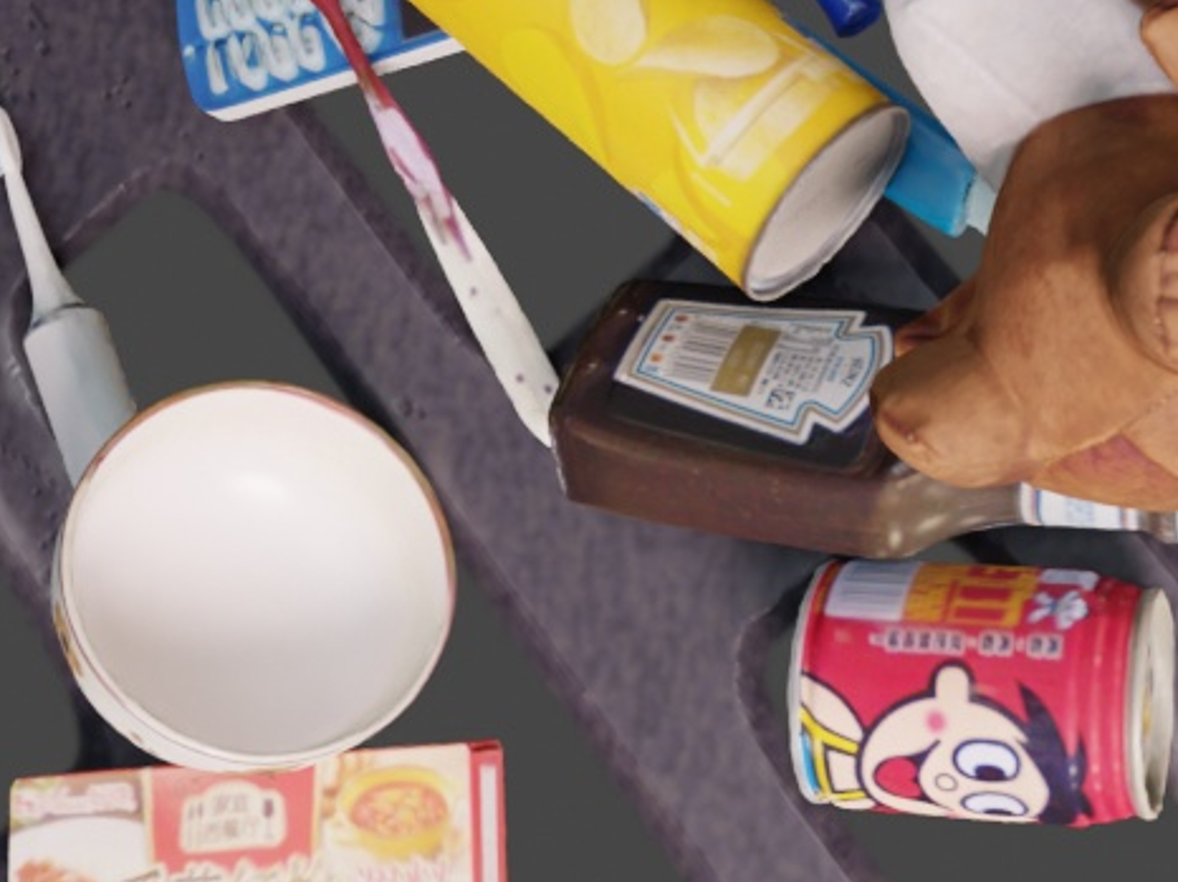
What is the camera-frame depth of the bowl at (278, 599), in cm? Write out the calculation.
Edges: (52, 576), (457, 576)
Real size across the line of sight ~ 11.8 cm
Apparent size = 457 - 52 = 405 px
Focal length ~ 2320 px
Distance from the camera = focal length * real size / apparent size = 2320 * 11.8 / 405 = 67.6 cm
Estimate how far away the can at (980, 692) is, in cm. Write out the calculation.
Edges: (788, 692), (1174, 692)
Real size across the line of sight ~ 10.4 cm
Apparent size = 1174 - 788 = 386 px
Distance from the camera = focal length * real size / apparent size = 2320 * 10.4 / 386 = 62.5 cm
